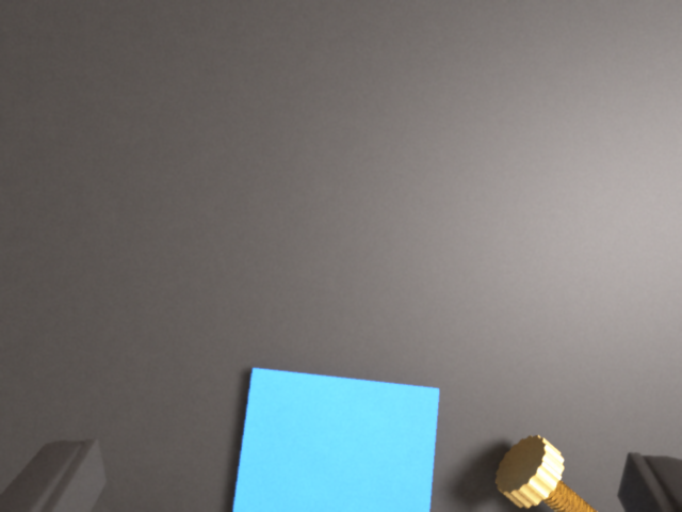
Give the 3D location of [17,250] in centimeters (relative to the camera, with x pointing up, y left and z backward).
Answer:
(0.2, 8.4, -15.2)

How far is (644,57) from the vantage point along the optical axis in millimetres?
210

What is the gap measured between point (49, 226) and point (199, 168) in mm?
42

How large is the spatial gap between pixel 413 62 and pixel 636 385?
12.6cm

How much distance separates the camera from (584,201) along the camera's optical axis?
0.640ft

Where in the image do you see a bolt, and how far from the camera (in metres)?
(537, 477), 0.156 metres

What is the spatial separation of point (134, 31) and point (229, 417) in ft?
0.367

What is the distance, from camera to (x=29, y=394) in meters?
0.148

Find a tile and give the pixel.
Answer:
[335,445]

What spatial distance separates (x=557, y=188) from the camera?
0.635ft

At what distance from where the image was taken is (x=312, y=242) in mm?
171

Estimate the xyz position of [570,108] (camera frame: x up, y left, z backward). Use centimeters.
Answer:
(5.0, -7.8, -20.0)

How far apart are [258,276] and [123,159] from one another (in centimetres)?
4.9

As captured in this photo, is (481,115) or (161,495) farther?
(481,115)

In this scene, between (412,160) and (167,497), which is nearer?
(167,497)

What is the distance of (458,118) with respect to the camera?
0.189m

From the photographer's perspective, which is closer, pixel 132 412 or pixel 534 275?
pixel 132 412

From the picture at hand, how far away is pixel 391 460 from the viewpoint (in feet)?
0.538

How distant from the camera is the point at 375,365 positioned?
0.558 feet
